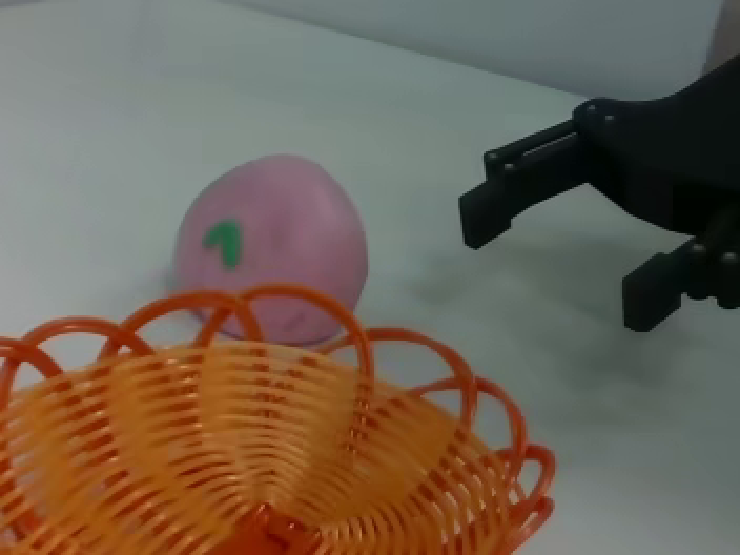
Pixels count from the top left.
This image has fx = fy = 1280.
**Question:** From the camera, how far is the spot at (13, 57)? Use a full sentence.
**Answer:** The spot at (13, 57) has a depth from the camera of 633 millimetres.

**Question:** Please report the distance between the lens and the spot at (122, 389). Use a full sentence.
**Answer:** The spot at (122, 389) appears at a camera distance of 287 millimetres.

**Question:** What is the direct line distance between the spot at (608, 13) and the spot at (122, 389)? Use a full sentence.
**Answer:** The spot at (122, 389) lies at a distance from the spot at (608, 13) of about 584 millimetres.

**Question:** Compute the depth of the spot at (343, 516) in camera coordinates. Use a full sentence.
**Answer:** In camera coordinates, the spot at (343, 516) has a depth of 287 millimetres.

**Question:** How far does the camera sit from the spot at (608, 13)? Use a full sentence.
**Answer:** The spot at (608, 13) is at a depth of 800 millimetres.

